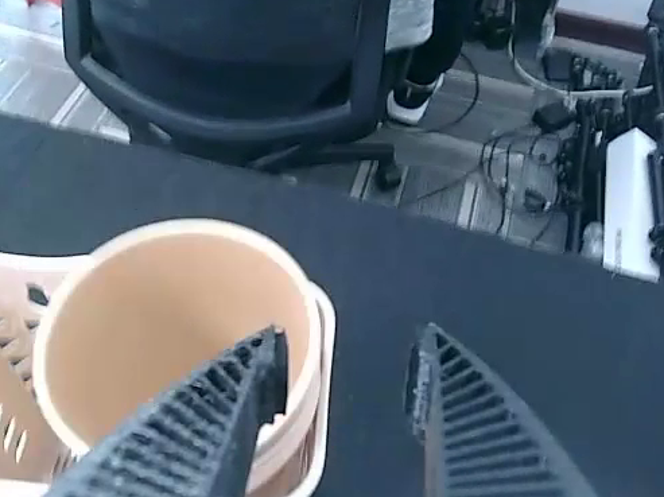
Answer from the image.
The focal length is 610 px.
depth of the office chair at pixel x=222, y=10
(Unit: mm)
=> About 712 millimetres from the camera.
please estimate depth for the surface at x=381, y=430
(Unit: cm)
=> Close to 33.6 centimetres.
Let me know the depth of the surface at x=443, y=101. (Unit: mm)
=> Approximately 1487 millimetres.
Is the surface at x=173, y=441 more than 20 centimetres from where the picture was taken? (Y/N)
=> N.
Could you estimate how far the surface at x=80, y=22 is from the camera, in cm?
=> About 79.9 centimetres.
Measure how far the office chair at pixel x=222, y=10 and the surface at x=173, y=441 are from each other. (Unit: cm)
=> It's about 69.7 centimetres.
